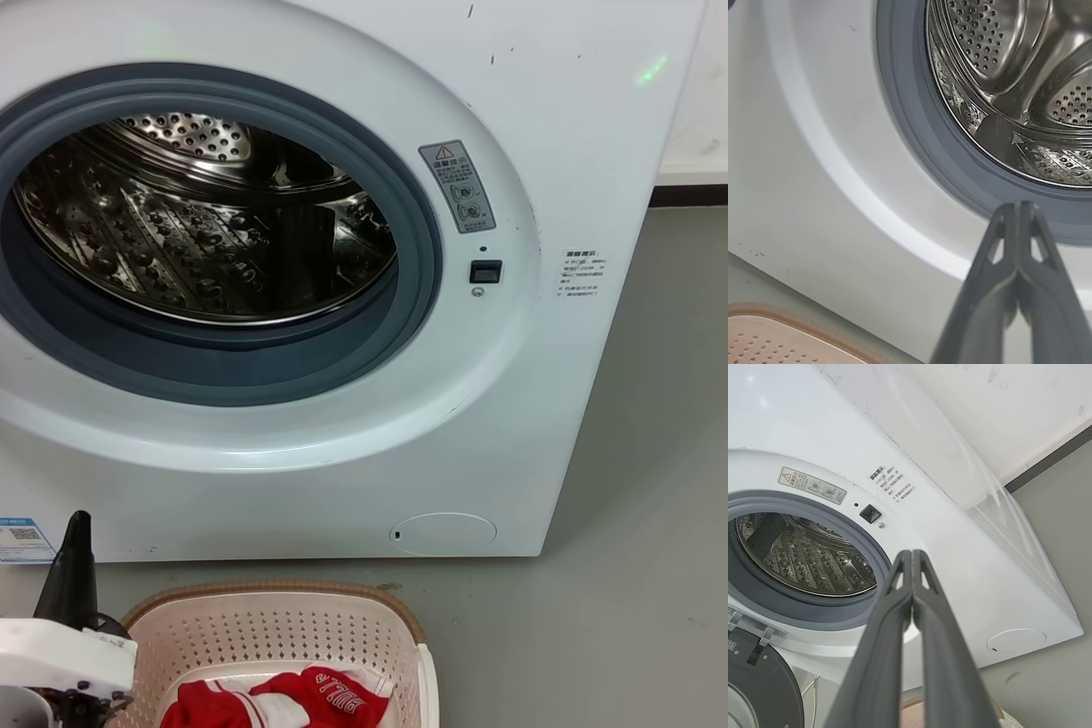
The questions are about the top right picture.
1. Tell me the distance between the camera and the spot at (873, 219).
41.2cm.
2. How far from the camera would you say the spot at (794, 302) is?
56.1cm.
3. Depth reading at the spot at (1018, 7)?
60.3cm.
4. Is the spot at (803, 224) nearer to the camera than the spot at (1079, 48), or the other way round?
The spot at (803, 224).
5. Please tell me the depth of the spot at (755, 342) as seen from the camera.
43.1cm.
6. Depth reading at the spot at (811, 18)?
32.9cm.
